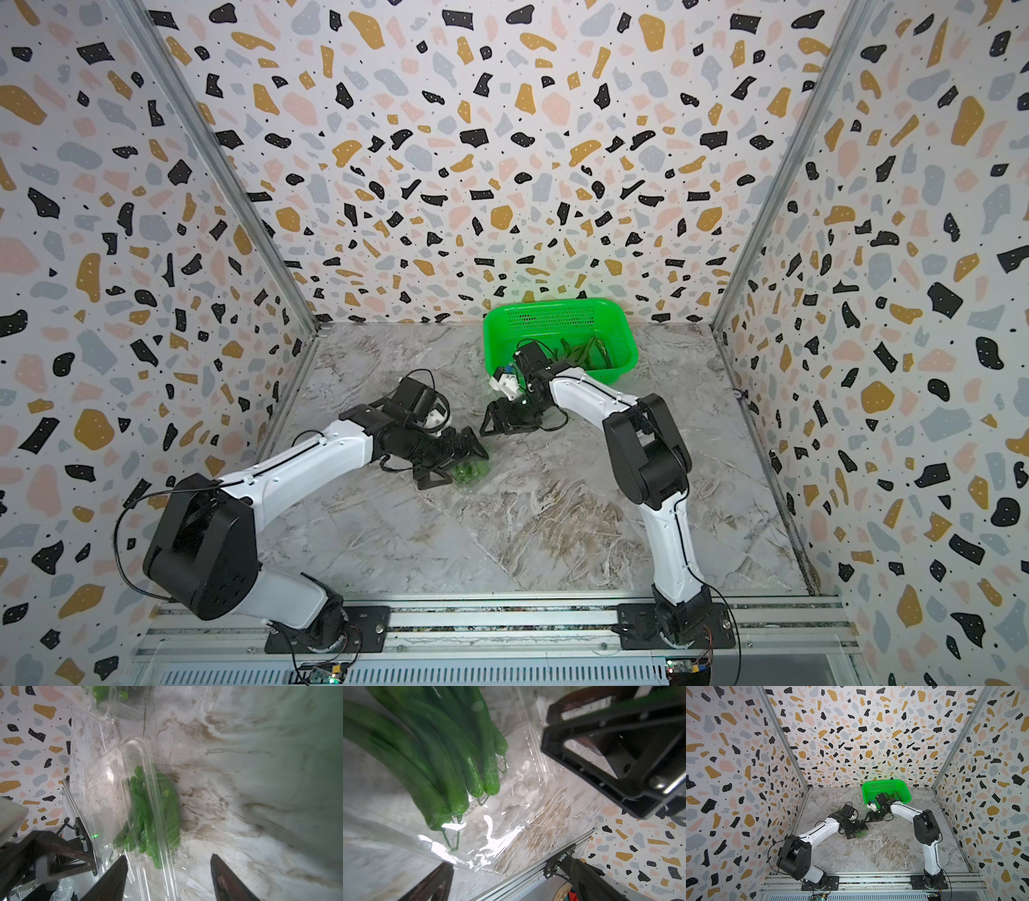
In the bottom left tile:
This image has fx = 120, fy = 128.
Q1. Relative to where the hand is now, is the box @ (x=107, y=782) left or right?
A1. Should be left.

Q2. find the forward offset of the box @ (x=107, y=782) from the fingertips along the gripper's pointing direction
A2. Estimated 19.3 centimeters.

